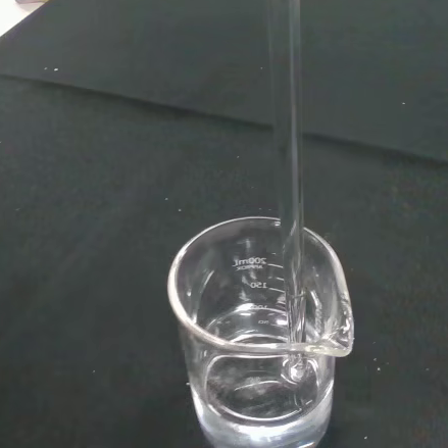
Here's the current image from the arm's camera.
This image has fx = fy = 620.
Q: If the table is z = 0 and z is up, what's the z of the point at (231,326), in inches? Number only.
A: 1.4
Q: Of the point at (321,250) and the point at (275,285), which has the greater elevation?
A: point at (321,250)
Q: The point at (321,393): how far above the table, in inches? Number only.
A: 1.5
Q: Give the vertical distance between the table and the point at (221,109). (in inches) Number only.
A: 0.0
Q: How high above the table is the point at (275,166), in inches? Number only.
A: 0.0
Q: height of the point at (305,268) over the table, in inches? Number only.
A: 3.2
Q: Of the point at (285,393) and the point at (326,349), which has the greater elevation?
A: point at (326,349)
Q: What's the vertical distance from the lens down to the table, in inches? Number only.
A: 11.2
